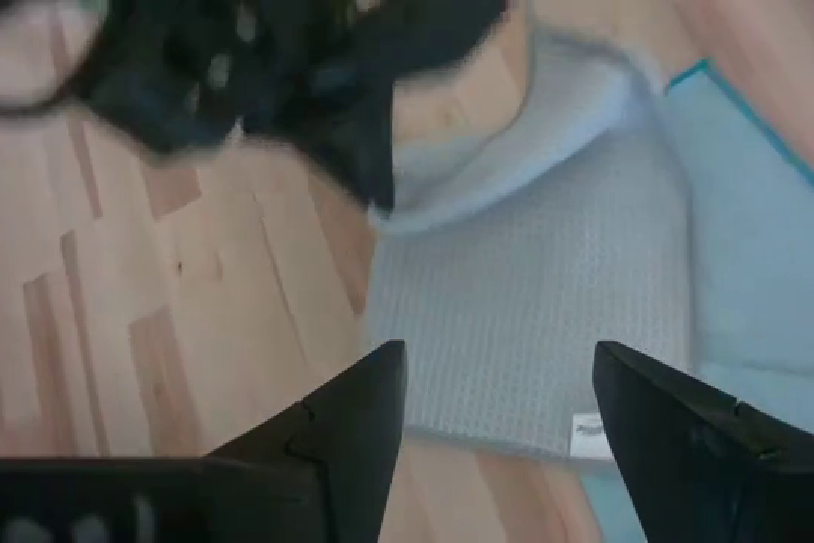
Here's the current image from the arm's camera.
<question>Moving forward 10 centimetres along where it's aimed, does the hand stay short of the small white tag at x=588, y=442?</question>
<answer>Yes.</answer>
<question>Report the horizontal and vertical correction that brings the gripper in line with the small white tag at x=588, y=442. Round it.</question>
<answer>Right: 7 centimetres, down: 15 centimetres.</answer>
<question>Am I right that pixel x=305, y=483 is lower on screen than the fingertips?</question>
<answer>Yes.</answer>
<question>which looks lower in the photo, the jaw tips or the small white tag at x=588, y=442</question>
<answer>The small white tag at x=588, y=442.</answer>
